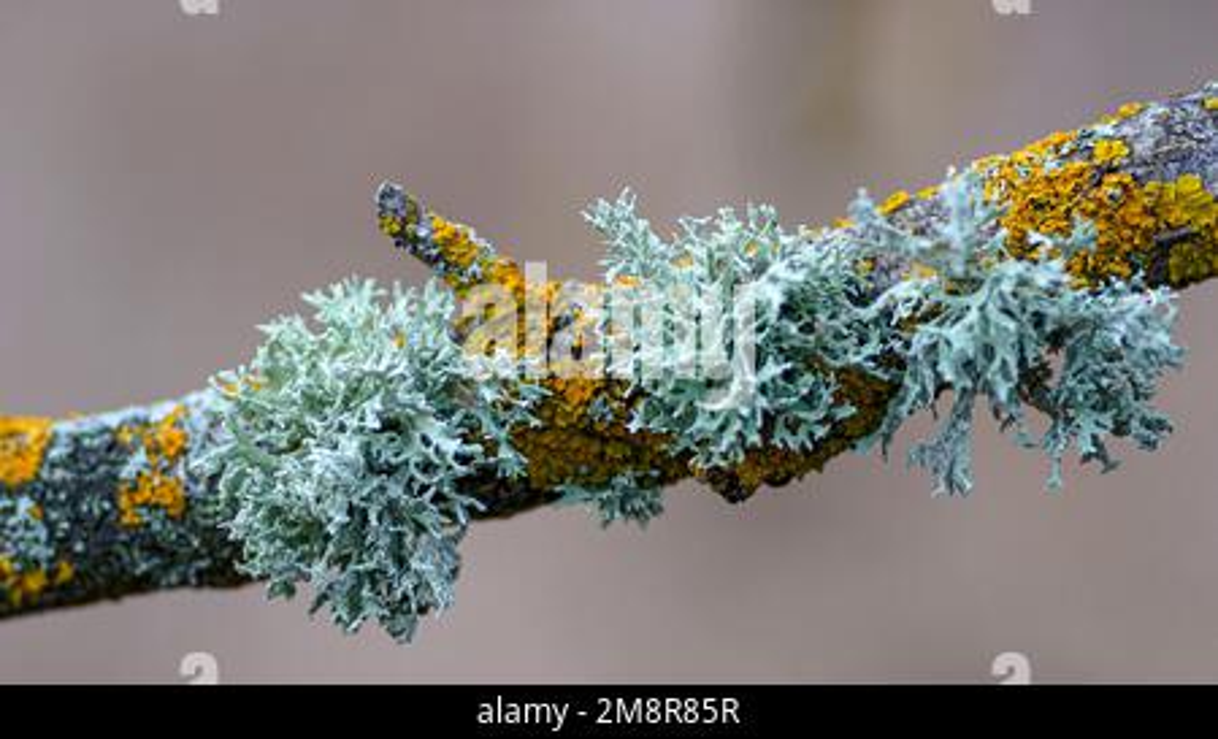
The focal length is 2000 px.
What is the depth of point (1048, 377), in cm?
20.4
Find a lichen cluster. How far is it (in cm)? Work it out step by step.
Position in the image: (364, 453)
Endpoints: (318, 607), (410, 290)
Apparent size = √((410 − 318)² + (607 − 290)²) = 330 px
Physical size ≈ 3.5 cm
Distance = focal length × physical size / apparent size = 2000 × 3.5 / 330 = 21.2 cm
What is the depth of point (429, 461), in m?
0.211
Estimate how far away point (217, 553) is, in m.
0.235
